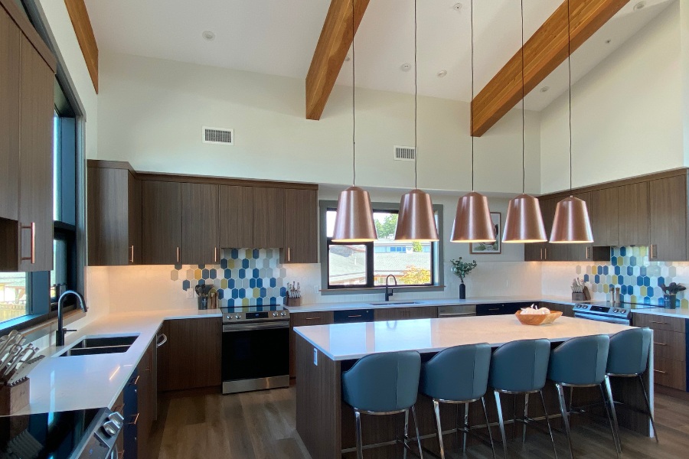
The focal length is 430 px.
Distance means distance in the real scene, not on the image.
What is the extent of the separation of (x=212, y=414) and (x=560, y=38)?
17.3 feet

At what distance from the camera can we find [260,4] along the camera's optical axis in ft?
13.4

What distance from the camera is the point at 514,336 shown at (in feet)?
10.4

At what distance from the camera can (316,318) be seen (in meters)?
5.03

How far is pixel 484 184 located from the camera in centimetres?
607

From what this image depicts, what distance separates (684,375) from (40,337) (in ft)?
18.8

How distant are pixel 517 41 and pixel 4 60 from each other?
16.9 ft

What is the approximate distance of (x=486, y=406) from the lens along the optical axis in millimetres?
3357

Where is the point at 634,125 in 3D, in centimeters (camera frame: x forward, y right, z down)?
(513, 349, -125)

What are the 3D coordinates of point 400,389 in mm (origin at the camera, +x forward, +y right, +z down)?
(2582, 341, 971)

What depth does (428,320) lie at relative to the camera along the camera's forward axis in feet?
12.9

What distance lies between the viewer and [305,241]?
17.2ft

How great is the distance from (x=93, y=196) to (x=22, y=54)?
2.65 meters

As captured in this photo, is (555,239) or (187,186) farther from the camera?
(187,186)

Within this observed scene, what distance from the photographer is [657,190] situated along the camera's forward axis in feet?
16.1

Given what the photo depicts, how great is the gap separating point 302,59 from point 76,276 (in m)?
3.22

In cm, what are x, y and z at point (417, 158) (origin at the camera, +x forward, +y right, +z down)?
(579, 99, -96)

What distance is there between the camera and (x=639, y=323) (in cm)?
483

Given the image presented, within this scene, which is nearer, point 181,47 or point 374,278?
point 181,47

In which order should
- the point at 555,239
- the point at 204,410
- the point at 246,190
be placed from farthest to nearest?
the point at 246,190, the point at 204,410, the point at 555,239

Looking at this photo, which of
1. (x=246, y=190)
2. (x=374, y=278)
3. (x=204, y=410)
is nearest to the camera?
(x=204, y=410)

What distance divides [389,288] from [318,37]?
10.9 feet

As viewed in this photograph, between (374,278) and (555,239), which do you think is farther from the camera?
(374,278)
